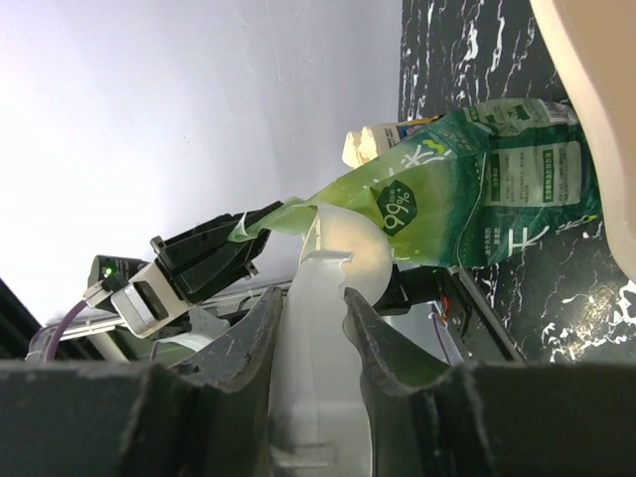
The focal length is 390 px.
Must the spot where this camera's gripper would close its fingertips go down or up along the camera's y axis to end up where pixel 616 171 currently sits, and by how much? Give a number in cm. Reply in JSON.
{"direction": "up", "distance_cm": 4.2}

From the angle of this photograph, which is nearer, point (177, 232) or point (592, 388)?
point (592, 388)

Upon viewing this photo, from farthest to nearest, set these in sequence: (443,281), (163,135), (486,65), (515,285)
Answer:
(163,135)
(443,281)
(515,285)
(486,65)

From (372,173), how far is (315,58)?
51.9 centimetres

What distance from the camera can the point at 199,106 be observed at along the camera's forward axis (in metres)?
0.713

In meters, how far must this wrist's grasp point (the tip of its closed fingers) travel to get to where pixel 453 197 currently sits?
0.151

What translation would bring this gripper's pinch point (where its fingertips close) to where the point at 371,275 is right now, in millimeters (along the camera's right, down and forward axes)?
(25, -4, 34)

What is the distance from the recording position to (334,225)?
0.637ft

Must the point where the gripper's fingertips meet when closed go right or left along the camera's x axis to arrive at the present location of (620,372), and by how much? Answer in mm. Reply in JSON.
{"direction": "right", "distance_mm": 28}

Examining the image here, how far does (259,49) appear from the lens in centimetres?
66.5

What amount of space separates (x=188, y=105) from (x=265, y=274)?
0.455 meters

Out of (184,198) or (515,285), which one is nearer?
(515,285)

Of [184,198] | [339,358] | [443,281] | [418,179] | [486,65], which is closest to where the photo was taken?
[339,358]

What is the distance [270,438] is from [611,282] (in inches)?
12.97

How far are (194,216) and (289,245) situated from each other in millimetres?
233

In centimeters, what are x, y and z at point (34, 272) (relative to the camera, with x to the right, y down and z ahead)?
(-67.5, 7.0, 90.3)

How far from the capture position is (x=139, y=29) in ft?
2.026

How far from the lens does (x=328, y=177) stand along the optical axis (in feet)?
2.807

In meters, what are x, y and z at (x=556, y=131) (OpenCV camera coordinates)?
(0.166, -0.078, 0.272)

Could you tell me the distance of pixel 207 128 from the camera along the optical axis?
2.436ft

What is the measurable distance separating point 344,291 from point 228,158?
2.297 feet

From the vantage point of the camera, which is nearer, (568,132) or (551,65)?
(568,132)

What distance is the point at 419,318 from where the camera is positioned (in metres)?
0.846

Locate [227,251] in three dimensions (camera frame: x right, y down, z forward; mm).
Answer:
(-94, 9, 388)

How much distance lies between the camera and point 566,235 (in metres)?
0.355

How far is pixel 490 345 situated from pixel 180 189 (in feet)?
2.144

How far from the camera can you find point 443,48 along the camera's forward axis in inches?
20.31
